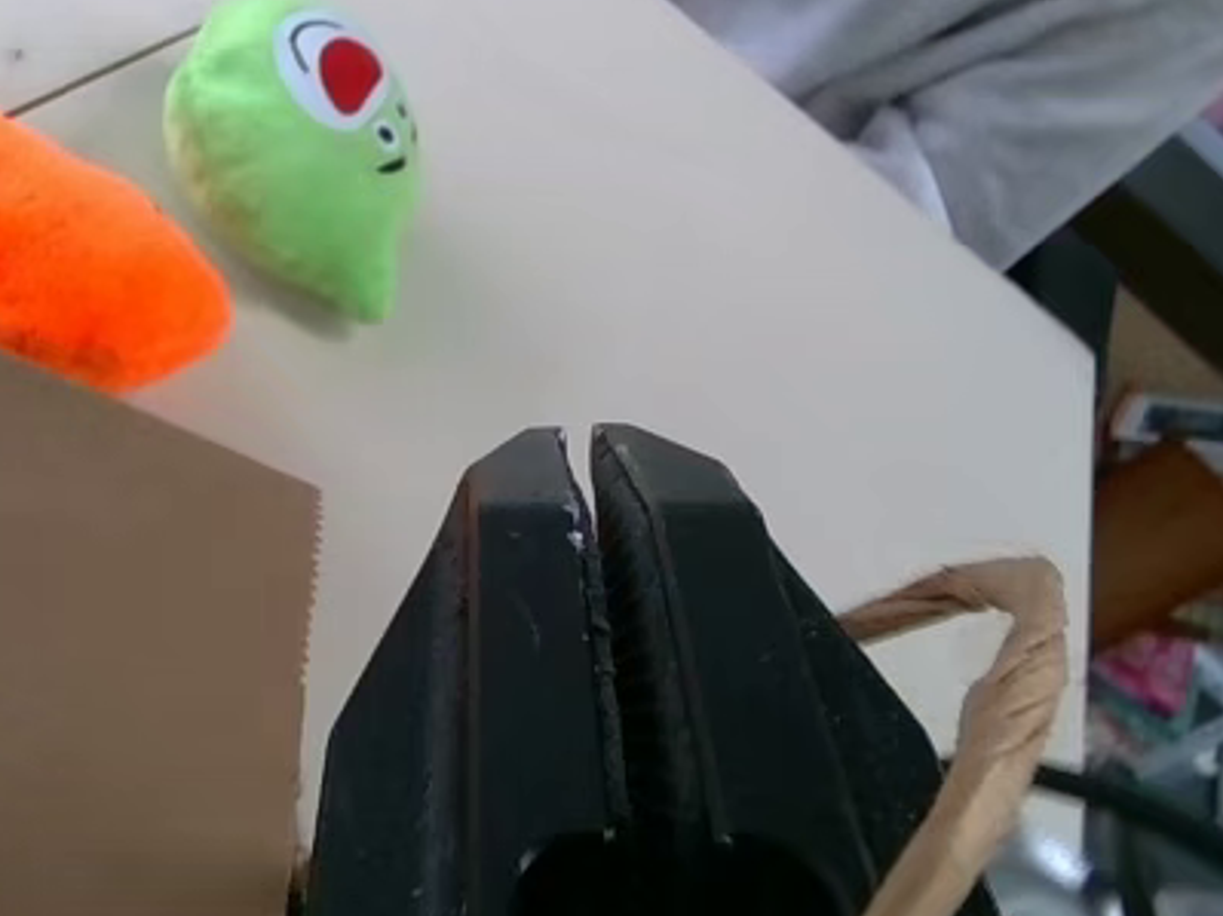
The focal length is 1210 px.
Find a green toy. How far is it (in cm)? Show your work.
Pixel: (289, 124)
Endpoints: (177, 74), (414, 202)
Span in the image = sqrt((414 - 177)**2 + (202 - 74)**2) = 269 px
Physical span ~ 7.2 cm
Distance from the camera = focal length * physical span / span in the image = 1210 * 7.2 / 269 = 32.4 cm
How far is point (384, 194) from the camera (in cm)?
32.9
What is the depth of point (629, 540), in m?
0.076
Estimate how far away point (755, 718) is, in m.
0.062
